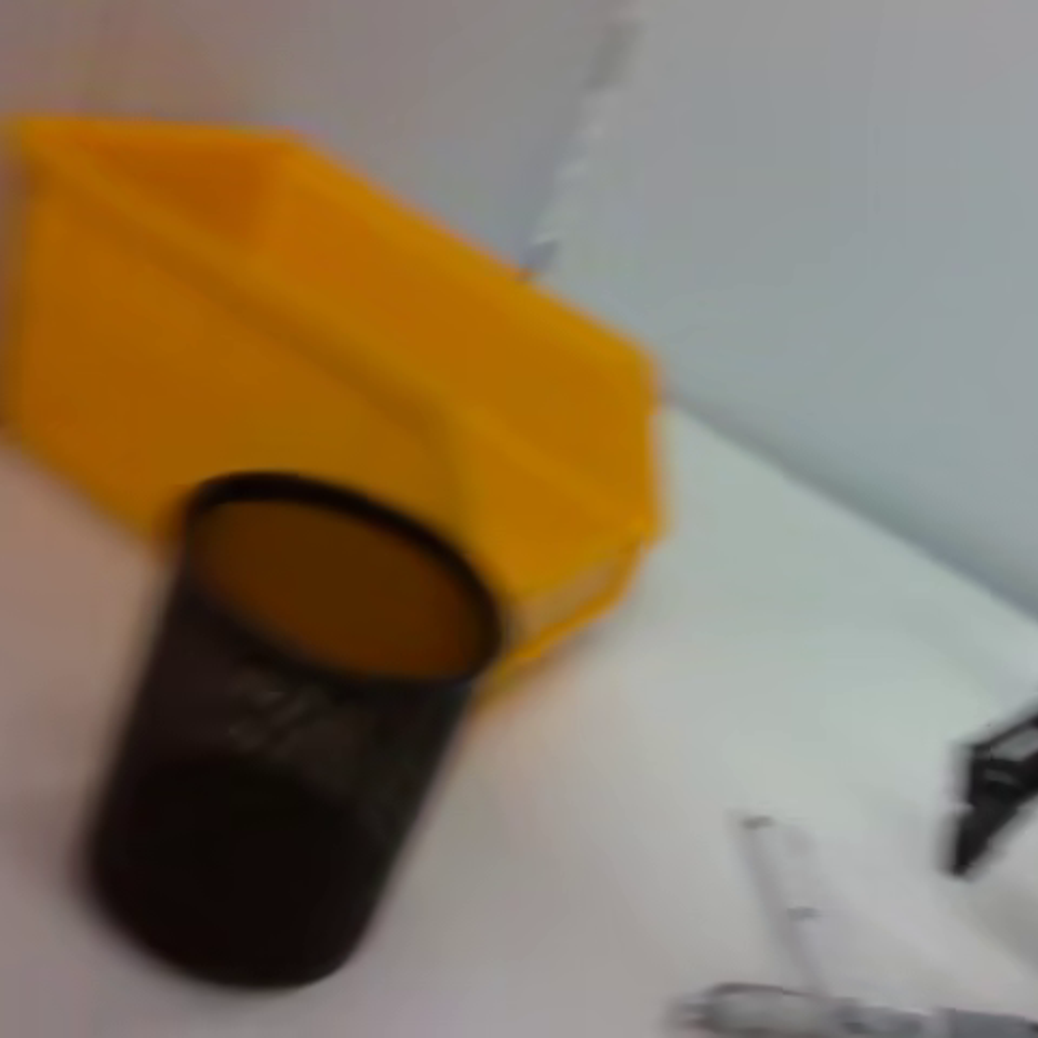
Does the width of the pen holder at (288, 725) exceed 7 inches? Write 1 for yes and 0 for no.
0
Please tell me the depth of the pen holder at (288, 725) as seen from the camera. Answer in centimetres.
The camera is 29.3 centimetres from the pen holder at (288, 725).
